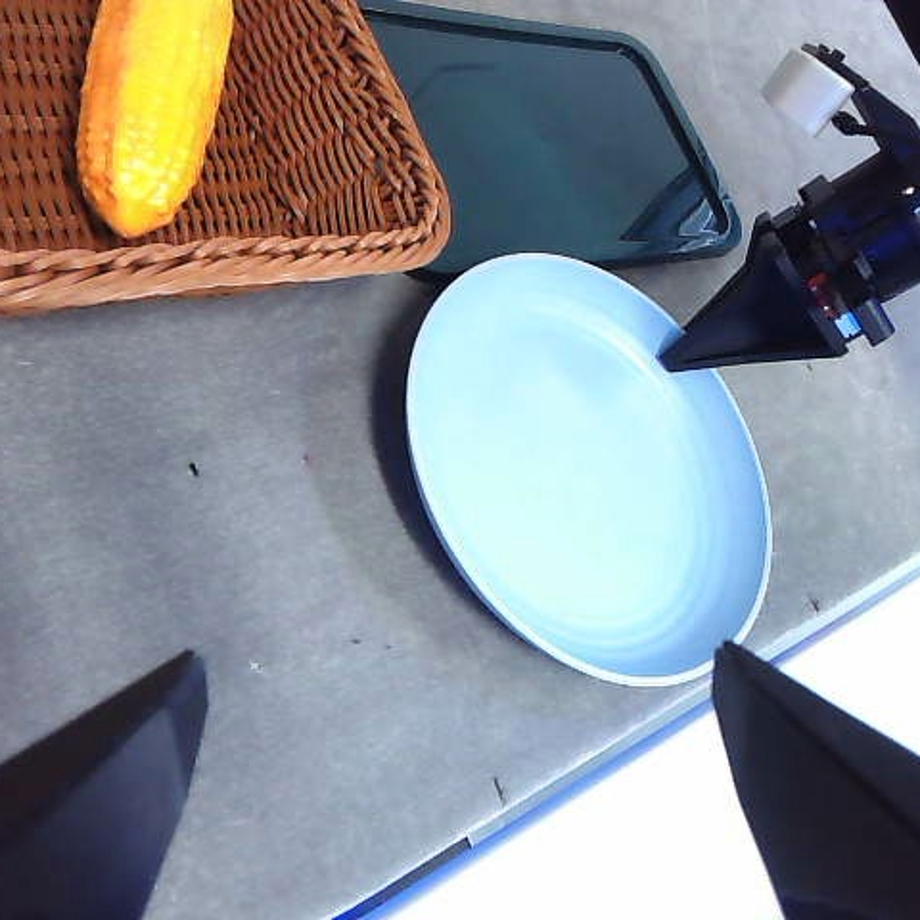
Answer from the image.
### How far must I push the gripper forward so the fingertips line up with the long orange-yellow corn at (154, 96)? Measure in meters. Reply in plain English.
Along where the gripper points, the separation between its tips and the long orange-yellow corn at (154, 96) is 0.211 m.

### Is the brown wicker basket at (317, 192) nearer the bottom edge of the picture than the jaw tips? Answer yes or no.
No.

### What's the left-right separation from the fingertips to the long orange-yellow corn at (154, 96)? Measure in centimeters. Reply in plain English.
The off-center distance of the long orange-yellow corn at (154, 96) from the gripper centerline is 10.4 cm left.

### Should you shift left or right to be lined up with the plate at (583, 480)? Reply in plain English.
In the photo, the plate at (583, 480) is found to the right of the gripper.

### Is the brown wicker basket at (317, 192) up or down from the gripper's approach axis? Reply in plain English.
In the gripper's own frame, pointing straight at the brown wicker basket at (317, 192) requires the gripper to move up.

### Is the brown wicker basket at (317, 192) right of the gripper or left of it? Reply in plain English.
To line up with the brown wicker basket at (317, 192), the gripper must shift left.

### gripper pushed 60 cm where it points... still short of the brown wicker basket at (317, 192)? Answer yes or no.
No

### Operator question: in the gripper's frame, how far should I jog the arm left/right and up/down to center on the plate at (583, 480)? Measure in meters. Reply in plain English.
The in-plane displacement from the gripper axis to the plate at (583, 480) amounts to 0.055 m right and 0.079 m down.

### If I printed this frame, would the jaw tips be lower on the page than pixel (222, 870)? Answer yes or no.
No.

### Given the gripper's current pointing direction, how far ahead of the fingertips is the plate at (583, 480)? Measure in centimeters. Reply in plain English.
Along the tool axis, the plate at (583, 480) sits beyond the tool tip by 27.0 cm.

